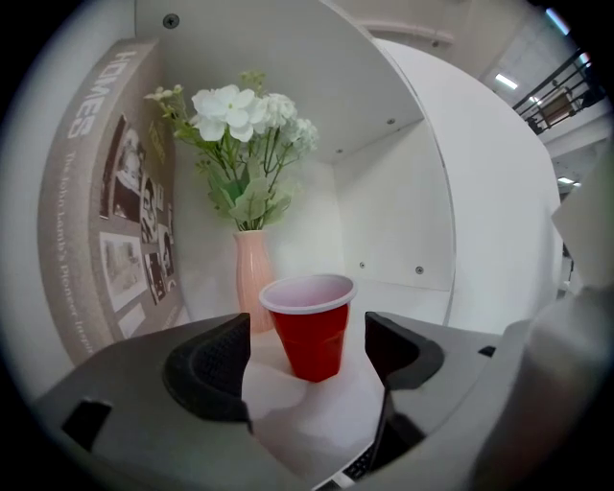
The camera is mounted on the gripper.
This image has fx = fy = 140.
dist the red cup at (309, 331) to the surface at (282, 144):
17 cm
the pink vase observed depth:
17 cm
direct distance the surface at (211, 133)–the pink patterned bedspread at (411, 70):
not in frame
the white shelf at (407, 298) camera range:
20 cm
